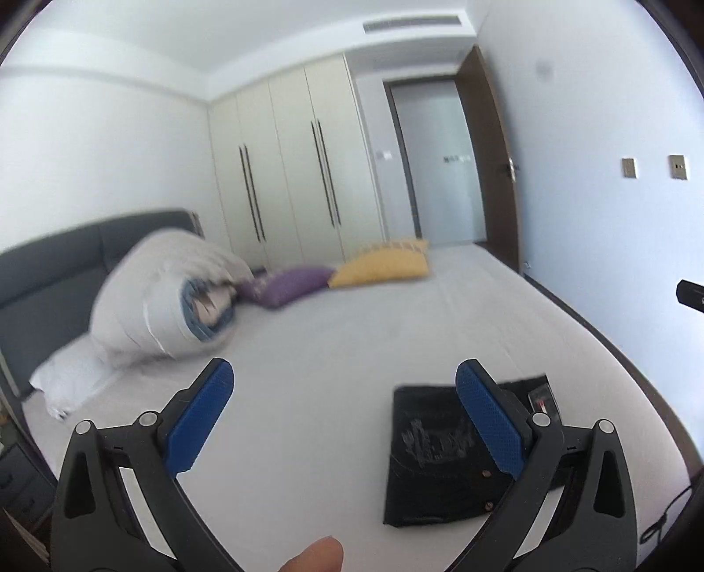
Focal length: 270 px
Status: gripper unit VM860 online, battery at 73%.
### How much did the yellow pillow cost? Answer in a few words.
Can't tell from the photo.

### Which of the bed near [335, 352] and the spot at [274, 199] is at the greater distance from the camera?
the spot at [274, 199]

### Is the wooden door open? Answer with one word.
Yes

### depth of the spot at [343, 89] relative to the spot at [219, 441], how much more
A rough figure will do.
1.8 m

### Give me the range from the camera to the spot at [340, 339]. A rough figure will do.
1.0 m

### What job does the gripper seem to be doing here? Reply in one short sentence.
It seems to be handling or folding a dark piece of fabric laid out on a bed.

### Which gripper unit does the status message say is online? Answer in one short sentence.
The gripper unit online is VM860.

